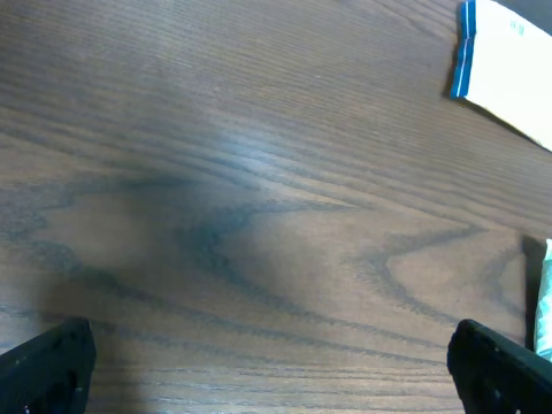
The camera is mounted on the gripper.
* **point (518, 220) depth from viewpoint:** 0.301 metres
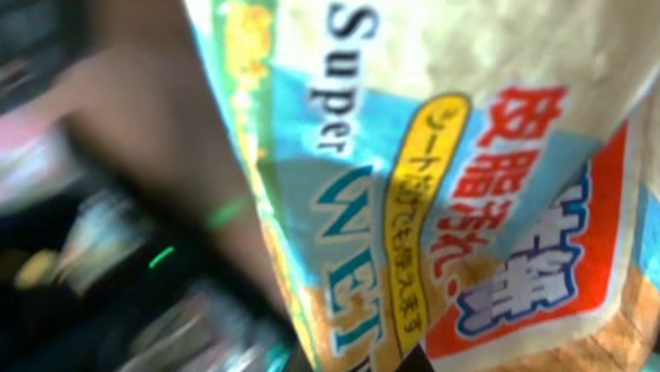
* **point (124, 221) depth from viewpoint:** 0.480 metres
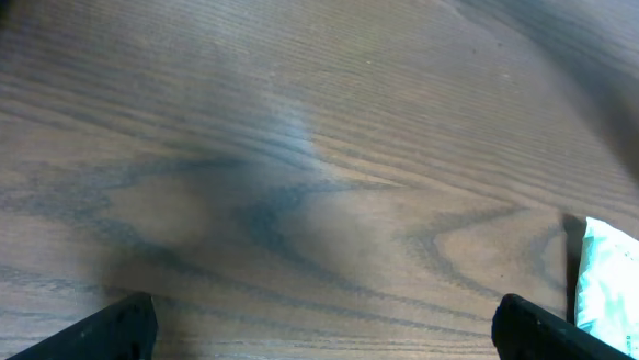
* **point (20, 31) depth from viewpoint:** 0.194 metres
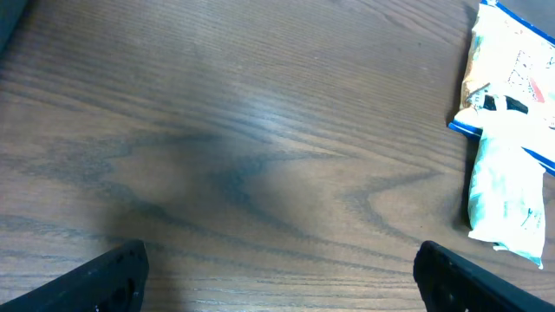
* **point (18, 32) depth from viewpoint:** 0.186 metres
